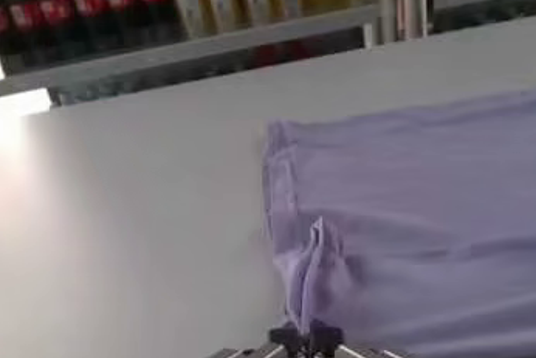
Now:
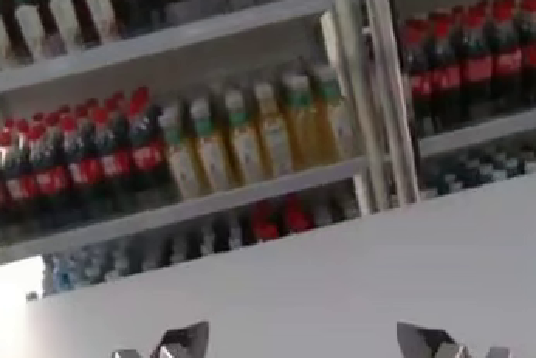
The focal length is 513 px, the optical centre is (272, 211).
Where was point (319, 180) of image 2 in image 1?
[328, 27]
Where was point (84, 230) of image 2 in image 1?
[89, 63]
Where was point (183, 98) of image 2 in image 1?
out of view
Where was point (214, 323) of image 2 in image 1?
[212, 133]
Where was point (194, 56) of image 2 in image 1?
out of view
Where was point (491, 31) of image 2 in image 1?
out of view
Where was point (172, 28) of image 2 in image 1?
out of view
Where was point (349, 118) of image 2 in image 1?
out of view
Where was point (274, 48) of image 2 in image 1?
out of view
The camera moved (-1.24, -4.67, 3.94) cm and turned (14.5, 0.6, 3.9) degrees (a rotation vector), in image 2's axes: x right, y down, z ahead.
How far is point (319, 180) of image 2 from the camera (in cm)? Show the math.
Match in image 1: (328, 27)
Lens distortion: small
Without the rotation = (328, 27) rotated by (-14.5, -0.6, -3.9) degrees = (312, 161)
Parallax in y = 161 − 180 = -19 px
Pixels from centre = 161 − 211 = -50 px
Depth = (focal length × move down − pixels from centre × move ahead) / parallax = (513 × (-4.67) − (-50) × 3.94) / (-19) = (-2395.71 − (-197)) / (-19) = -2198.71 / (-19) = 115.7 cm
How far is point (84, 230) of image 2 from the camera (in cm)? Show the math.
Match in image 1: (89, 63)
Lens distortion: small
Without the rotation = (89, 63) rotated by (-14.5, -0.6, -3.9) degrees = (85, 209)
Parallax in y = 209 − 230 = -21 px
Pixels from centre = 209 − 211 = -2 px
Depth = (focal length × move down − pixels from centre × move ahead) / parallax = (513 × (-4.67) − (-2) × 3.94) / (-21) = (-2395.71 − (-7.88)) / (-21) = -2387.83 / (-21) = 113.7 cm
